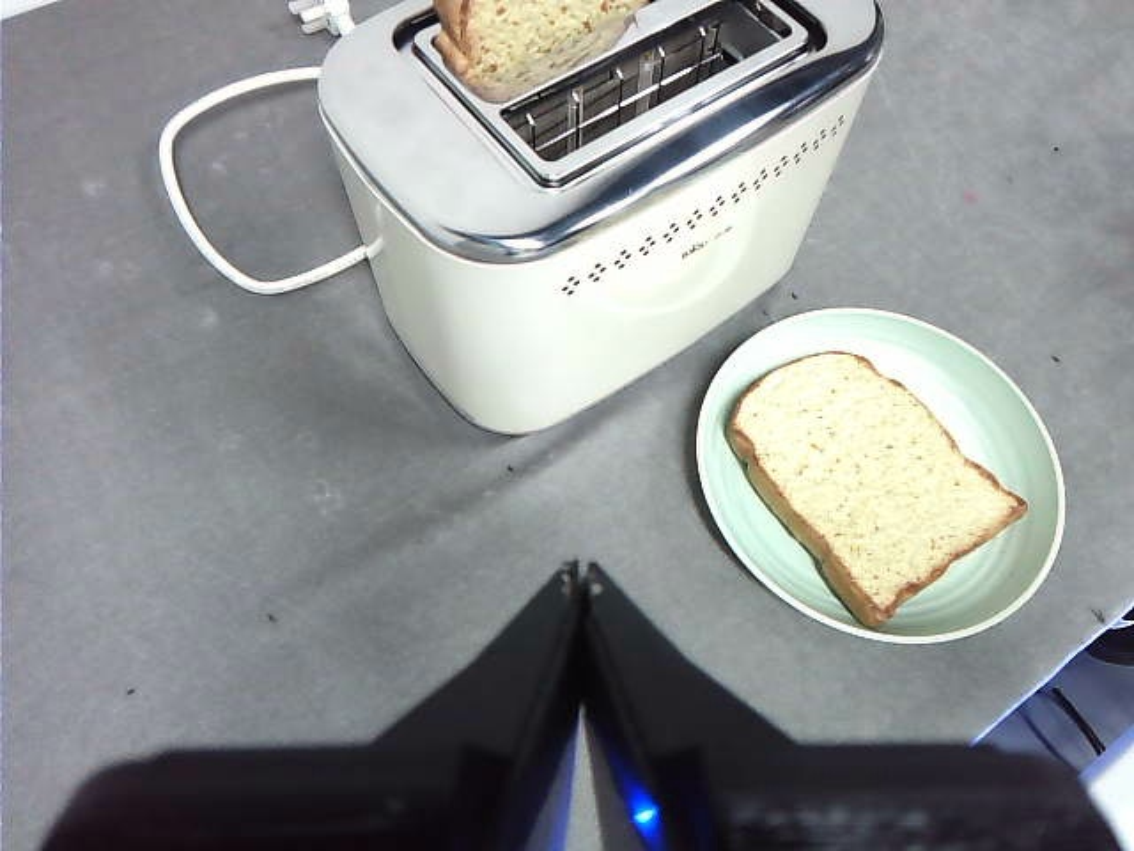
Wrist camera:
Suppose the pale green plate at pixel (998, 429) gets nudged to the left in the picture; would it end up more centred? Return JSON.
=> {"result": "yes"}
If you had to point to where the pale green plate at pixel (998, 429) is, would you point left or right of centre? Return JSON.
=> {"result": "right"}
